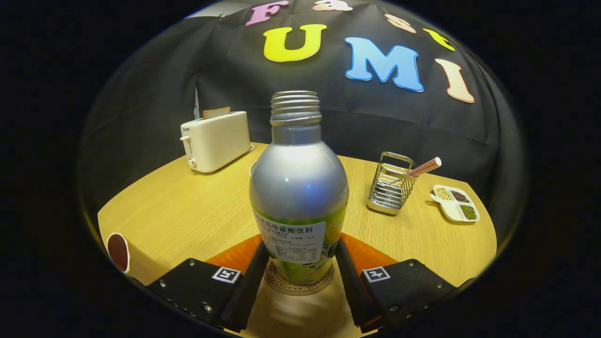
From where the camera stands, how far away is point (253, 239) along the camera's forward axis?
0.126 meters

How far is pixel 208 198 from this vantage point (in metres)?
0.291

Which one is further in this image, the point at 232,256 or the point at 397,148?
the point at 397,148

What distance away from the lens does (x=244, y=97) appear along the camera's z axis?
0.665 meters

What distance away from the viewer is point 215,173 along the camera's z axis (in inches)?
15.49

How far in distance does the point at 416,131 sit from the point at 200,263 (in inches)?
26.82

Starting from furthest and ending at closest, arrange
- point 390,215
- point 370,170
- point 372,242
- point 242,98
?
1. point 242,98
2. point 370,170
3. point 390,215
4. point 372,242

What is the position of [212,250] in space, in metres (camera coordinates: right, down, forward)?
(-0.141, 0.132, 0.178)

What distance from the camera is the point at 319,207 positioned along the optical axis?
76 mm

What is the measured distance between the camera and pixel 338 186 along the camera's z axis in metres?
0.082

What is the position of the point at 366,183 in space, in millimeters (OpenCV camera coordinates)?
(143, 22, 334)

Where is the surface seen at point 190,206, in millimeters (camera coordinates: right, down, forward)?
(-252, 80, 265)

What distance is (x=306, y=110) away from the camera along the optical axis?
0.245 ft

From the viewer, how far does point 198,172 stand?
407 millimetres

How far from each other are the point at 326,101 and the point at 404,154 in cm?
39.7

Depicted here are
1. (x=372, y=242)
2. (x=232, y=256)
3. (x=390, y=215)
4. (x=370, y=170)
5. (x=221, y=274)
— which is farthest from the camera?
(x=370, y=170)

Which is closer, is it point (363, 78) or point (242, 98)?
point (363, 78)

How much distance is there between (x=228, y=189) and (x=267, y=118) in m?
0.503

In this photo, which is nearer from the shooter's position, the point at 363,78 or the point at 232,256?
the point at 232,256

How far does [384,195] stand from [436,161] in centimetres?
13.8

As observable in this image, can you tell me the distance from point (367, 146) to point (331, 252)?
556mm

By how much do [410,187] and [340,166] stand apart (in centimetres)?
19.9

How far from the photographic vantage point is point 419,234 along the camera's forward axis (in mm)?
195
